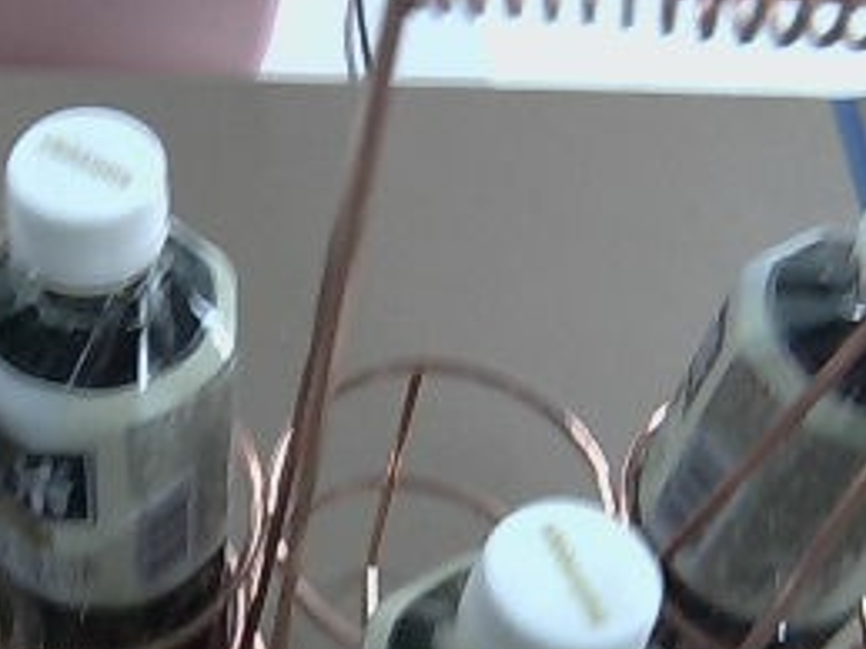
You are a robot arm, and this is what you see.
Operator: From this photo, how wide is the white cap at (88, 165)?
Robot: 0.030 m
